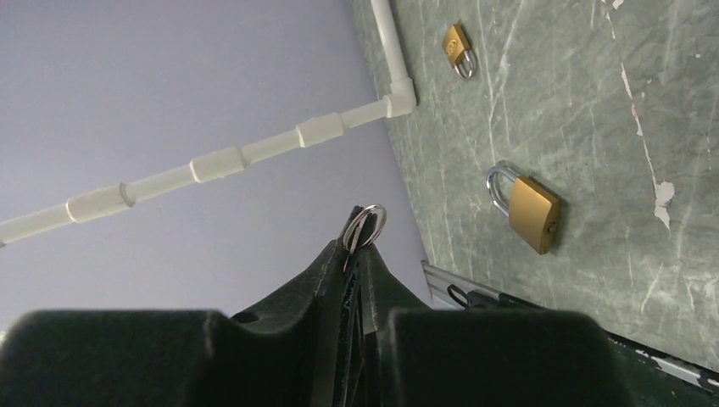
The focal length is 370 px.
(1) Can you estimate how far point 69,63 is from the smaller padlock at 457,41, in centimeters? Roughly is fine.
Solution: ~65 cm
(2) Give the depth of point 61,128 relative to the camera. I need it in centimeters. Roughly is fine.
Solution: ~62 cm
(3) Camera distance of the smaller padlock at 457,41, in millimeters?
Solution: ~392 mm
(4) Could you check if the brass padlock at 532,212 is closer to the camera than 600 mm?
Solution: yes
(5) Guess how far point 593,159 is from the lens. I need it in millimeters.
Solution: ~287 mm
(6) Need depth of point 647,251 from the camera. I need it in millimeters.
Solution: ~266 mm
